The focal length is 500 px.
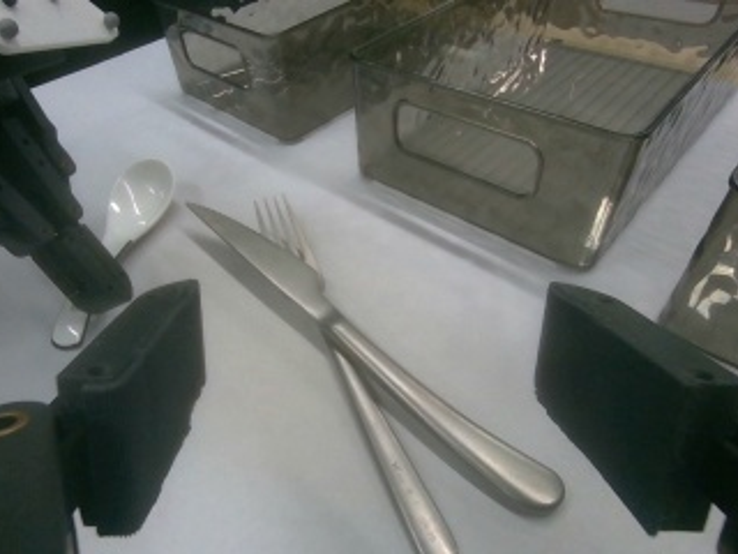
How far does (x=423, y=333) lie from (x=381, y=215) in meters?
0.088

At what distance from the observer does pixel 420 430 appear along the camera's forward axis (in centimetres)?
20.1

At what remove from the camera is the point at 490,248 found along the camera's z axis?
273 millimetres

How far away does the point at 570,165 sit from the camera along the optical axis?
0.220 metres

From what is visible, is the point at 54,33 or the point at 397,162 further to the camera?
the point at 397,162

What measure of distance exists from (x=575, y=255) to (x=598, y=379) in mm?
177

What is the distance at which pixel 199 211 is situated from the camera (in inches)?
10.90

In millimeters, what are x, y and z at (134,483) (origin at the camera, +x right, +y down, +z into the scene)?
(-32, 28, 66)

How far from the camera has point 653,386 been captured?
7.5 centimetres

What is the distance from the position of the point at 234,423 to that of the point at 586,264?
0.595ft

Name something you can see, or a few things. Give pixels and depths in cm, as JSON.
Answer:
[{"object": "white spoon", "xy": [118, 218], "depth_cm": 29.9}, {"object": "knife", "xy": [356, 335], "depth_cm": 22.1}, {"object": "fork", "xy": [360, 405], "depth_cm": 20.6}]

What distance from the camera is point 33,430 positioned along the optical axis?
0.186 feet

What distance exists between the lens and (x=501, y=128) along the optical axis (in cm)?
23.2

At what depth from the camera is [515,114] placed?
223mm

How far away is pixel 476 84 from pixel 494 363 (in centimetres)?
25.0

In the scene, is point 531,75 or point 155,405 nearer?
point 155,405

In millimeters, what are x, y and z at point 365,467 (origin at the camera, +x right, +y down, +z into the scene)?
(-2, 73, 191)

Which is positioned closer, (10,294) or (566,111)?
(10,294)
